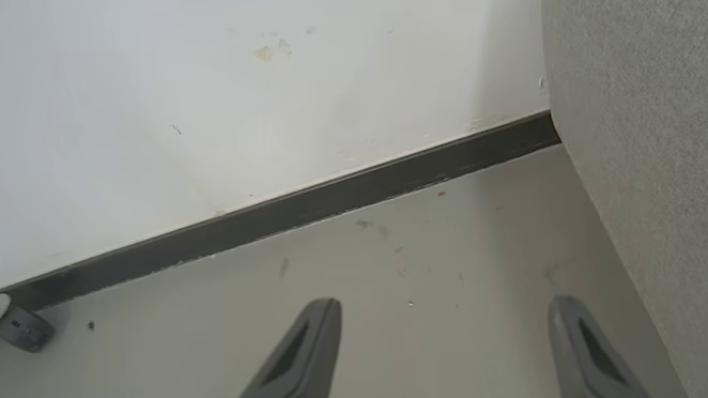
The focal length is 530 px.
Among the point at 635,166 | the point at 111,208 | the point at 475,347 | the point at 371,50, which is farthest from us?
the point at 111,208

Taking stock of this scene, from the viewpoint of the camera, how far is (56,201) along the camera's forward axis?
66.9 cm

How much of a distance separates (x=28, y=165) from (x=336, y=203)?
1.049ft

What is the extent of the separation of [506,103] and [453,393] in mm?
313

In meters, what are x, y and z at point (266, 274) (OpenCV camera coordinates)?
(-0.103, 0.091, 0.657)

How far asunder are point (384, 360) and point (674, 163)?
0.35 meters

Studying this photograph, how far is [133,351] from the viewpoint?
661 millimetres

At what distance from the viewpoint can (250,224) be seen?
2.252 ft

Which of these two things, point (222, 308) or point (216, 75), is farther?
point (222, 308)

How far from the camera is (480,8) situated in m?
0.51

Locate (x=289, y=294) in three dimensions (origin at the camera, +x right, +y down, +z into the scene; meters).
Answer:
(-0.073, 0.109, 0.620)

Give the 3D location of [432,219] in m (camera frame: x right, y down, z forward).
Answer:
(0.090, 0.022, 0.608)

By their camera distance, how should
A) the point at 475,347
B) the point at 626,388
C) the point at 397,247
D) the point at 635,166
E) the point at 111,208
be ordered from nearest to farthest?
the point at 626,388
the point at 635,166
the point at 475,347
the point at 397,247
the point at 111,208

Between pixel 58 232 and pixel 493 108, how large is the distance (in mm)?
533

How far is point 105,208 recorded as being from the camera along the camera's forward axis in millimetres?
676

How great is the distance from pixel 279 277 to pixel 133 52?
0.26 meters

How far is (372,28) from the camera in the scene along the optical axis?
523 mm

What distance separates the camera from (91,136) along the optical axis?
0.61 meters

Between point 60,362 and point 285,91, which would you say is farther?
point 60,362

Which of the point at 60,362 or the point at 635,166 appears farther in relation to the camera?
the point at 60,362

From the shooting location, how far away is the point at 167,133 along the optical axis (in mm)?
605

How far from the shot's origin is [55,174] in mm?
641

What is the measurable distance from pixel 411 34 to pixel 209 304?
1.269 feet
